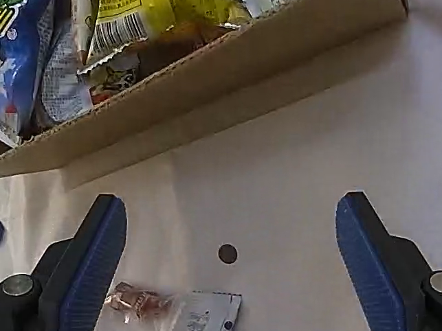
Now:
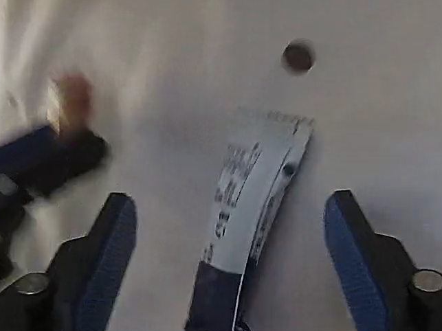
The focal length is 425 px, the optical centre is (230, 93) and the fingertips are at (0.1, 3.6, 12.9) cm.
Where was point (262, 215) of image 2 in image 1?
out of view
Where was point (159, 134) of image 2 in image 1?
[142, 309]
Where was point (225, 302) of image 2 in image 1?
out of view
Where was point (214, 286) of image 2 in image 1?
out of view
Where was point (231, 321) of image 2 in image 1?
out of view
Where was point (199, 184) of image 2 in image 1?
out of view
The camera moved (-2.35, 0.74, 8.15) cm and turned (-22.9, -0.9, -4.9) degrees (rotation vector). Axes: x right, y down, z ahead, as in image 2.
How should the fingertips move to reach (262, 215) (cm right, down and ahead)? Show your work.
Match in image 1: out of view, so can't triangulate
Estimated depth ~ 13.6 cm
Right of the camera = (x - centre x) * depth / focal length = (262 - 230) * 13.6 / 425 = 1.0 cm
Down from the camera = (y - centre y) * depth / focal length = (215 - 93) * 13.6 / 425 = 3.9 cm
From the fingertips = (right, down, depth) - fingertips = (1.0, 3.9, 13.6) - (0.1, 3.6, 12.9) = (0.9, 0.3, 0.7) cm
Is that point where the fingertips would close? maybe
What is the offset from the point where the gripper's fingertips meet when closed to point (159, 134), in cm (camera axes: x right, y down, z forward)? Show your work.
Match in image 1: (142, 309)
Lens distortion: too large to triangulate
Estimated depth ~ 17.1 cm
Right of the camera = (x - centre x) * depth / focal length = (159 - 230) * 17.1 / 425 = -2.9 cm
Down from the camera = (y - centre y) * depth / focal length = (134 - 93) * 17.1 / 425 = 1.6 cm
From the fingertips = (right, down, depth) - fingertips = (-2.9, 1.6, 17.1) - (0.1, 3.6, 12.9) = (-3.0, -2.0, 4.2) cm
Is that point where the fingertips would close? no
